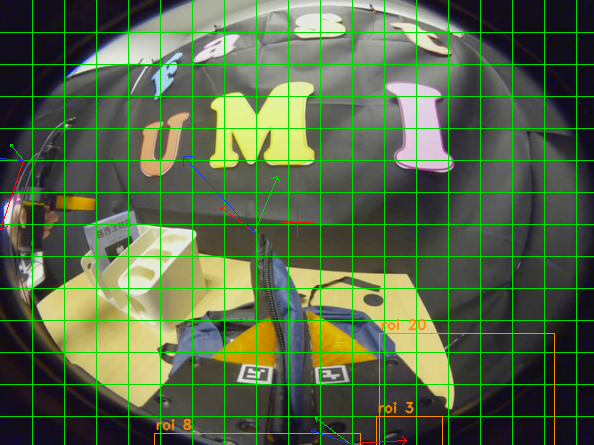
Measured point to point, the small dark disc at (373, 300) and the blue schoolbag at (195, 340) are 43.6 centimeters apart.
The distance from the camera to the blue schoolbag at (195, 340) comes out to 28.3 centimeters.
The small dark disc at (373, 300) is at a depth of 46.8 centimeters.
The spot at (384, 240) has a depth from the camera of 53.6 centimeters.
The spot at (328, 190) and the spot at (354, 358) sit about 48.5 centimeters from each other.
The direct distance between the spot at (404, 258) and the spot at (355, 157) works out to 36.0 centimeters.
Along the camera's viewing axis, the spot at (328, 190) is 52.5 centimeters out.
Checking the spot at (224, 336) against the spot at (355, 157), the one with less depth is the spot at (224, 336).
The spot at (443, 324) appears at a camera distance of 49.3 centimeters.
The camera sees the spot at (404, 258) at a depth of 54.4 centimeters.
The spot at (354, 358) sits 7.5 centimeters from the camera.
